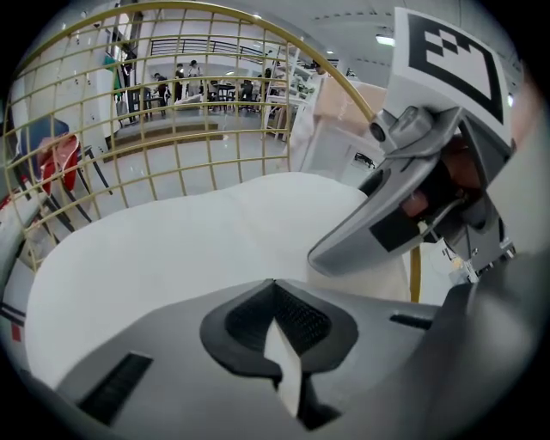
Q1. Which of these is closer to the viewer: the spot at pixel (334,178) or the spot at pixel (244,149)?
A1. The spot at pixel (334,178).

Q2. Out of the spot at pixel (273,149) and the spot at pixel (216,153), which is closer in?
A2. The spot at pixel (216,153).

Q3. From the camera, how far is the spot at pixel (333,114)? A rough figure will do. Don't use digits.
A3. Forty-four centimetres.

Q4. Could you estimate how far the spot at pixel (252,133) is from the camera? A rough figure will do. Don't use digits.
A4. Two hundred thirty-one centimetres.

